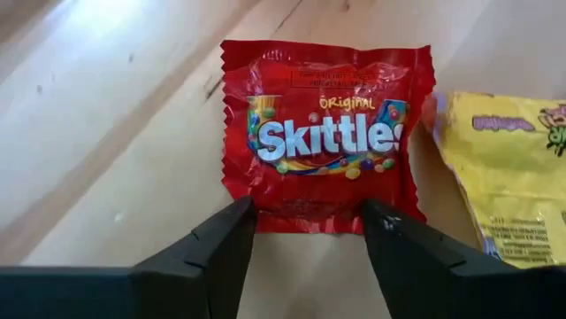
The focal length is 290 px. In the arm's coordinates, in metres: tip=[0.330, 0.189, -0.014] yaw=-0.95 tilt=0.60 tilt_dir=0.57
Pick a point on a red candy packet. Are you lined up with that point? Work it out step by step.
Red candy packet: at (326, 132)
Where the gripper would land if lowered straight down: (311, 212)
Offset right in the image ≈ 0.004 m
Offset up in the image ≈ 0.027 m
Image right, in the arm's axes = (cos(yaw), sin(yaw)) = (cos(-0.95), sin(-0.95)) = (0.582, -0.813)
Image up, in the arm's axes = (-sin(yaw), cos(yaw)) = (0.813, 0.582)
Move = offset right × image right + offset up × image up = 0.004 × (0.582, -0.813) + 0.027 × (0.813, 0.582) = (0.024, 0.012) m
New position = tip + move = (0.330, 0.189) + (0.024, 0.012) = (0.354, 0.201) m
Length of the move = √(0.024² + 0.012²) = 0.027 m
Lined up (within 0.02 m)? 0.027 ≥ 0.02, so no
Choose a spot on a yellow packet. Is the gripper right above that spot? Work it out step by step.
Yellow packet: at (504, 178)
Where the gripper would land if lowered straight down: (311, 212)
Offset right in the image ≈ 0.070 m
Offset up in the image ≈ 0.012 m
Image right, in the arm's axes = (cos(yaw), sin(yaw)) = (cos(-0.95), sin(-0.95)) = (0.582, -0.813)
Image up, in the arm's axes = (-sin(yaw), cos(yaw)) = (0.813, 0.582)
Move = offset right × image right + offset up × image up = 0.070 × (0.582, -0.813) + 0.012 × (0.813, 0.582) = (0.050, -0.050) m
New position = tip + move = (0.330, 0.189) + (0.050, -0.050) = (0.380, 0.139) m
Length of the move = √(0.050² + (-0.050)²) = 0.071 m
Lined up (within 0.02 m)? 0.071 ≥ 0.02, so no
